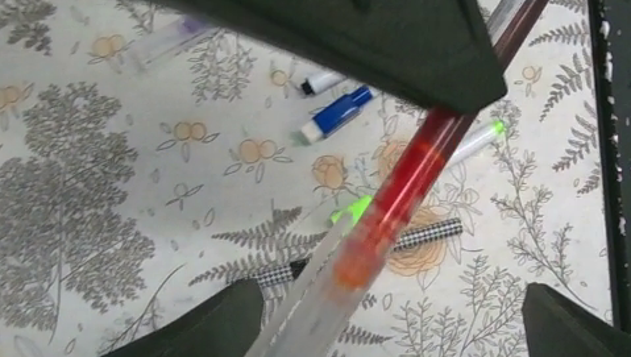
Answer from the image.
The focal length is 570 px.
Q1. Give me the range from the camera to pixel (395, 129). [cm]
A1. 31.3 centimeters

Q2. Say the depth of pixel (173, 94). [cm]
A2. 32.2 centimeters

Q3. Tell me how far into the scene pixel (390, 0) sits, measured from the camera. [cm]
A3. 11.2 centimeters

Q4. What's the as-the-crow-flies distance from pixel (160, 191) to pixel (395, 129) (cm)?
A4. 13.1 centimeters

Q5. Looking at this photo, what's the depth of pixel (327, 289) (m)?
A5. 0.123 meters

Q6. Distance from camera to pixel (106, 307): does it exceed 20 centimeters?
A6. Yep

